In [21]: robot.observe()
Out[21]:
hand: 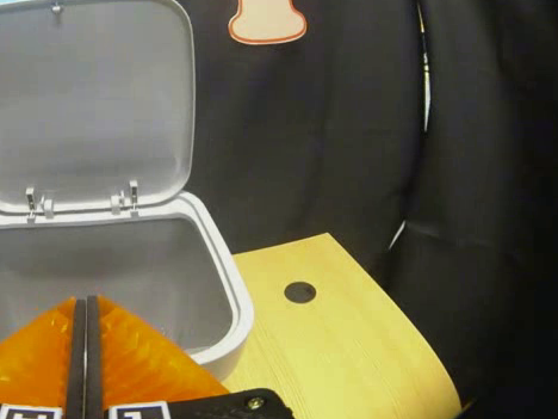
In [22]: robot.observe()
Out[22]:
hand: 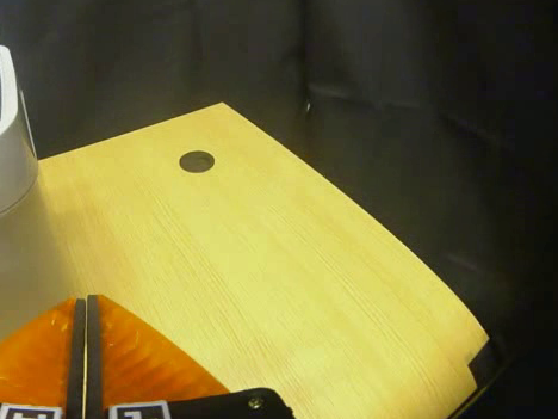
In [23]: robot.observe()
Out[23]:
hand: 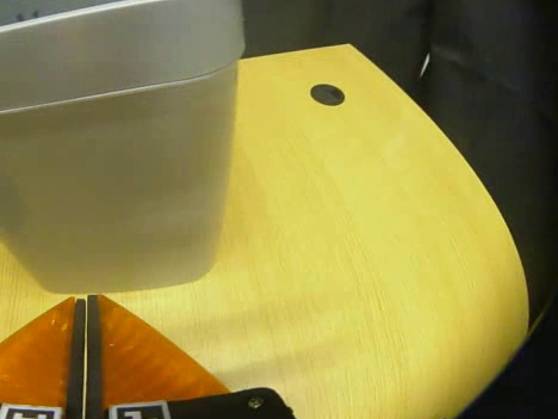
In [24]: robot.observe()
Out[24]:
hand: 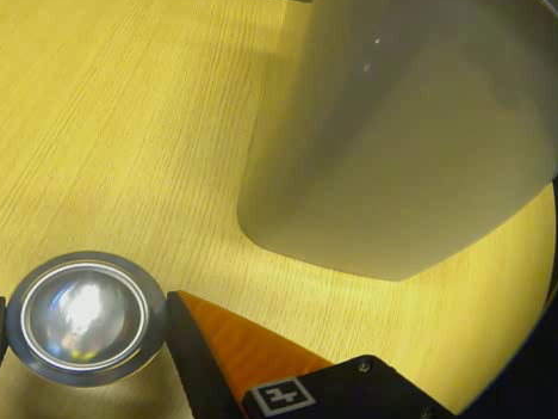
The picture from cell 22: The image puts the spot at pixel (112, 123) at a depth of 25.7 inches.
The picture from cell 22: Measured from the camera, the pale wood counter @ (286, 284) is 17.3 inches away.
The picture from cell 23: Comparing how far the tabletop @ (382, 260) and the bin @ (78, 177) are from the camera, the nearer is the bin.
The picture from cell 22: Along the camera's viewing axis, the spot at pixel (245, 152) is 24.5 inches out.
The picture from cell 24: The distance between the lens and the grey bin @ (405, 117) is 5.5 inches.
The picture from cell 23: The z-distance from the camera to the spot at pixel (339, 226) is 16.3 inches.
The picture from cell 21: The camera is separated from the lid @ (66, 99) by 8.9 inches.
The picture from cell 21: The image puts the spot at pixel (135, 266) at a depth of 13.5 inches.
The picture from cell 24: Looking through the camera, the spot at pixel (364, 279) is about 11.3 inches away.
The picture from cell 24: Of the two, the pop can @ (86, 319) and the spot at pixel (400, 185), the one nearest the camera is the pop can @ (86, 319).
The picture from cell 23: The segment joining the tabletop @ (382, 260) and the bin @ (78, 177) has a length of 12.3 inches.
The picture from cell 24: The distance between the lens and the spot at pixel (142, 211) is 9.7 inches.
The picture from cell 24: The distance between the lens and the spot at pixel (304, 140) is 6.6 inches.
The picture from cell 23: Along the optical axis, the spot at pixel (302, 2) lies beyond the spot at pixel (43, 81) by 19.7 inches.
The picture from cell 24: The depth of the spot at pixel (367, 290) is 11.1 inches.
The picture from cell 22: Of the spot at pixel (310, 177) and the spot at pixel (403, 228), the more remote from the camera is the spot at pixel (403, 228).
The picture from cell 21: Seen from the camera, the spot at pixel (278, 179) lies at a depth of 29.1 inches.
